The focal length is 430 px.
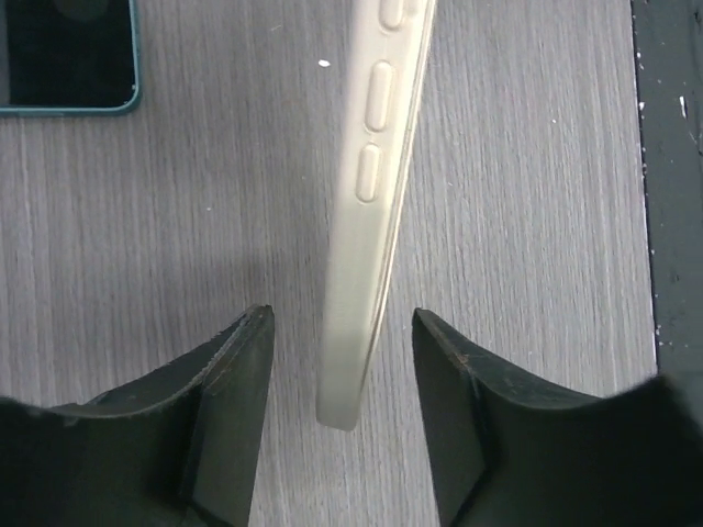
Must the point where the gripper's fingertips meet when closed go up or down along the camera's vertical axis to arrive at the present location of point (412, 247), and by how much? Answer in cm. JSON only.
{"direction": "up", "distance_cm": 2.8}

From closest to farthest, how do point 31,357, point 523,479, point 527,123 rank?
1. point 523,479
2. point 31,357
3. point 527,123

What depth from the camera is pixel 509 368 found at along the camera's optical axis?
0.09 metres

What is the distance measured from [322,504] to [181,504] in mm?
165

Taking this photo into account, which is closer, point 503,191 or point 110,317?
point 110,317

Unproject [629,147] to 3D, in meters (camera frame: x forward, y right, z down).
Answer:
(0.255, 0.166, -0.071)

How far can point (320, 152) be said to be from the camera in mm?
220

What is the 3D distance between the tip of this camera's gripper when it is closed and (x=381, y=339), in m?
0.08

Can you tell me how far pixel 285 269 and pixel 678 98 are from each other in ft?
0.86

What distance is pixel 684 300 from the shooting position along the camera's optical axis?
258mm

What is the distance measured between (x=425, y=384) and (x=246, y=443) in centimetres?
5.3

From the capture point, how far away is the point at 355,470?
0.717ft

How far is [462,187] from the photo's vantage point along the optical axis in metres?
0.23

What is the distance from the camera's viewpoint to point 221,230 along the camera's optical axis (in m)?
0.21

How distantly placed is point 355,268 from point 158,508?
54 millimetres

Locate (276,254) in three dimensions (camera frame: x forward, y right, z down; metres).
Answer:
(0.215, -0.038, -0.006)

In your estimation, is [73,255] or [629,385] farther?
[629,385]

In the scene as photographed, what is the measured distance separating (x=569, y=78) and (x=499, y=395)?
24.2 cm

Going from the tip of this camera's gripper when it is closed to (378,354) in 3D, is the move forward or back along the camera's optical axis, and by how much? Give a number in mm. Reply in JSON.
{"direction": "forward", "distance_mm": 73}

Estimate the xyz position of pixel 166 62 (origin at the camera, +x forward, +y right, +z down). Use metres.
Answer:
(0.208, -0.090, -0.099)

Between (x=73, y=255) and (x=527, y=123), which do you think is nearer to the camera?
(x=73, y=255)

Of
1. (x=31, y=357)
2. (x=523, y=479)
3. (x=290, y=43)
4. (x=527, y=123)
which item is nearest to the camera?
(x=523, y=479)

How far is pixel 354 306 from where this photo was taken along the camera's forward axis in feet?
0.32

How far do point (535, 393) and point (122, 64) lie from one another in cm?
21.9

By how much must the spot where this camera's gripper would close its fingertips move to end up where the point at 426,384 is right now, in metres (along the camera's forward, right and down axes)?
(-0.024, 0.025, 0.016)

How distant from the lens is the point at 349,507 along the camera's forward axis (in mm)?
217

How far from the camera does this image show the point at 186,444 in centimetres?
6.9
